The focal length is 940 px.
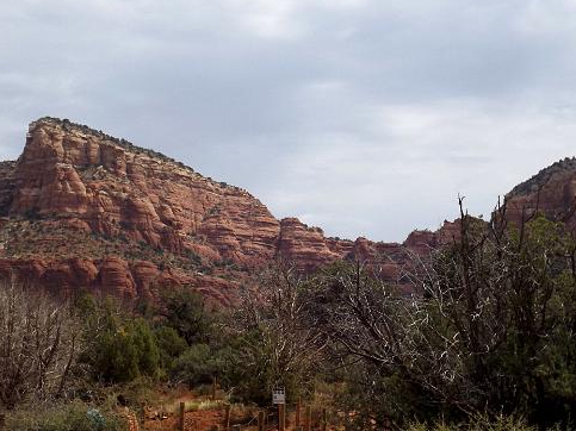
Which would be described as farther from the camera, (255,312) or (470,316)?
(255,312)

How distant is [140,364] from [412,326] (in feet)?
90.5

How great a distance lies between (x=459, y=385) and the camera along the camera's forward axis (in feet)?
48.6

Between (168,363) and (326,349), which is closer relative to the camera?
(326,349)

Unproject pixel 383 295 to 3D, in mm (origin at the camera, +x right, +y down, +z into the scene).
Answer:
(1763, 1488, 17359)

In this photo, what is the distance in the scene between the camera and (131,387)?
1479 inches

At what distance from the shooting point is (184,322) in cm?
5974

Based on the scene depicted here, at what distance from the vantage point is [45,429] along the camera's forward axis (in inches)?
385

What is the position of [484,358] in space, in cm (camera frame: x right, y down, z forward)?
(311, 227, 1479)

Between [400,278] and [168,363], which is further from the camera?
[168,363]

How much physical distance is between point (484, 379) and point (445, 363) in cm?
71

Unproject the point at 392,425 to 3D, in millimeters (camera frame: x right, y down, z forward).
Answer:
(1883, 3776, 16852)

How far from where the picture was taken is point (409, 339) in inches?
616

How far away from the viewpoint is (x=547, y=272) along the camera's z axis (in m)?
15.5

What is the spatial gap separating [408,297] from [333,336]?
1.96 metres

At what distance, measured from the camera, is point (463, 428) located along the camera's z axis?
1437 centimetres

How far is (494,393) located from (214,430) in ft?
20.1

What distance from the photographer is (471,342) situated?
581 inches

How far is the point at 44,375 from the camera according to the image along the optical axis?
98.4 feet

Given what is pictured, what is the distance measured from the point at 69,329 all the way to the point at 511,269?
2318 centimetres

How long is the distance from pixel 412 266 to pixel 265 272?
2309cm

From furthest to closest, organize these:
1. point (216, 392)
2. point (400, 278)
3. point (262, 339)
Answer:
point (216, 392) > point (262, 339) > point (400, 278)

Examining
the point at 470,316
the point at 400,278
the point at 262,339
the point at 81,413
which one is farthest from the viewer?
the point at 262,339
